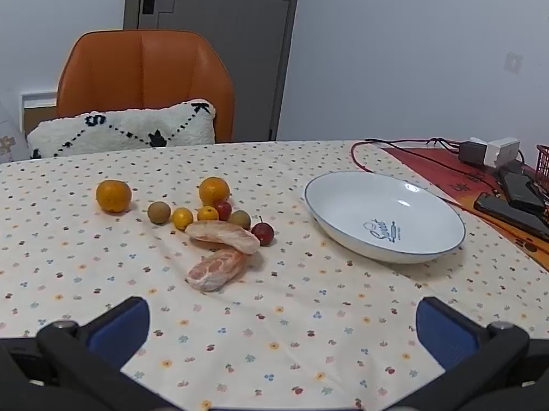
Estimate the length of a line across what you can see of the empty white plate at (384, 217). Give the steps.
Real span ~ 20.6 cm
Edges: (302, 192), (462, 244)
Span in the image = sqrt((462 - 302)**2 + (244 - 192)**2) = 168 px
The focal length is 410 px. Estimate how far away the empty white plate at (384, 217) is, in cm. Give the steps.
Distance from the camera = focal length * real span / span in the image = 410 * 20.6 / 168 = 50.3 cm
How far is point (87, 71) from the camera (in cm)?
89.1
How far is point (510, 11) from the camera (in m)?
0.947
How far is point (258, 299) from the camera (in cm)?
37.0
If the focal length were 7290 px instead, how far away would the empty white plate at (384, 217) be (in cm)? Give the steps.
Distance from the camera = focal length * real span / span in the image = 7290 * 20.6 / 168 = 893.9 cm
